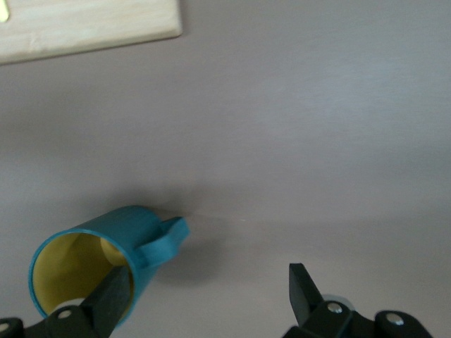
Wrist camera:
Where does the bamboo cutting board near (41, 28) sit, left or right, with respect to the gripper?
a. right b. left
b.
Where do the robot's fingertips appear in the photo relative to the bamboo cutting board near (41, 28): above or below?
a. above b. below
b.
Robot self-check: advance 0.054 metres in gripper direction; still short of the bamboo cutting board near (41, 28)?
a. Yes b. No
a.
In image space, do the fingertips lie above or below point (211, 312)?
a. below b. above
b.
